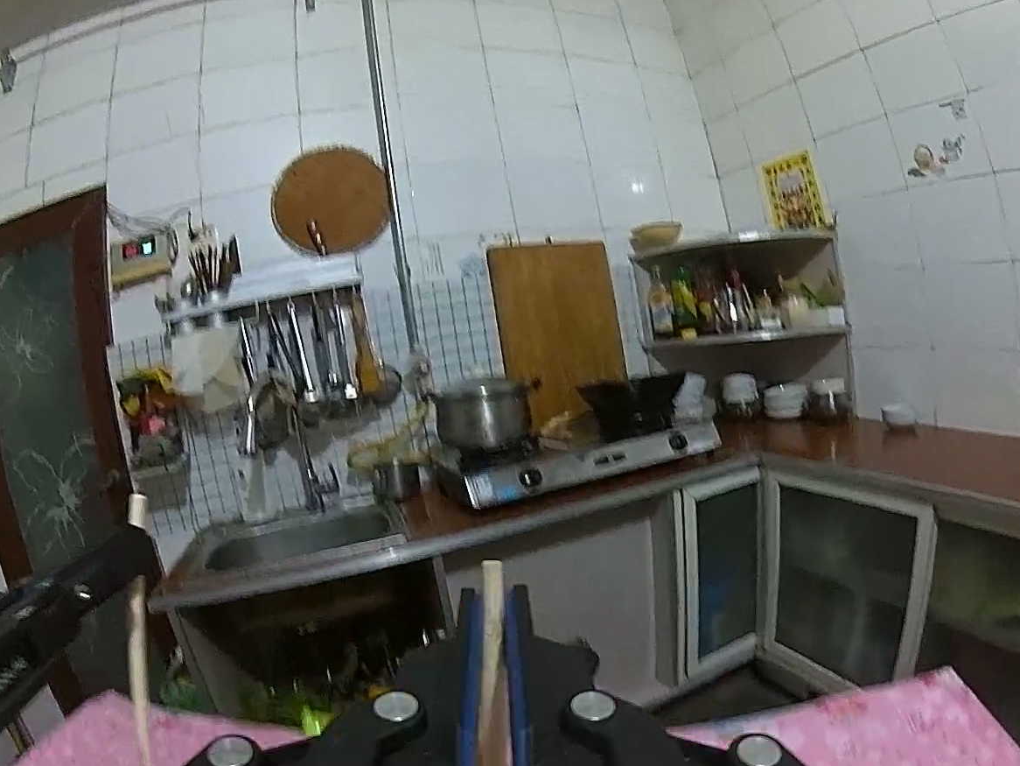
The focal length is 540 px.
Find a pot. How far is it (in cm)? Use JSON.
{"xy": [476, 413], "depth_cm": 129.8}
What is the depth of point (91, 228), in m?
1.216
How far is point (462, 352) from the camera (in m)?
1.639
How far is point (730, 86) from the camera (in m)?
1.598
